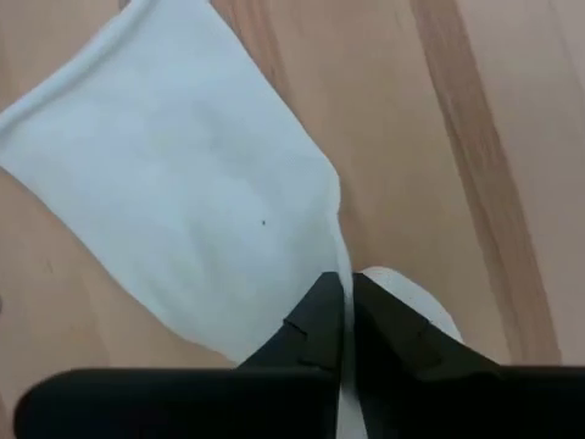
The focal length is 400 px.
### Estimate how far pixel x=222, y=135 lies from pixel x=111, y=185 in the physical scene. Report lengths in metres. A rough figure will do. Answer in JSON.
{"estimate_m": 0.04}

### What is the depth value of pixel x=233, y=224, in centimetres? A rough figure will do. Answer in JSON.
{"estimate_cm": 13}

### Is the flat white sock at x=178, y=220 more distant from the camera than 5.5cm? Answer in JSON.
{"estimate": true}

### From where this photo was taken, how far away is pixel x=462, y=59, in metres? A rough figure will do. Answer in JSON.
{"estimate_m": 0.12}

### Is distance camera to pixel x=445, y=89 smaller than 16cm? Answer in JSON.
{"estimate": true}

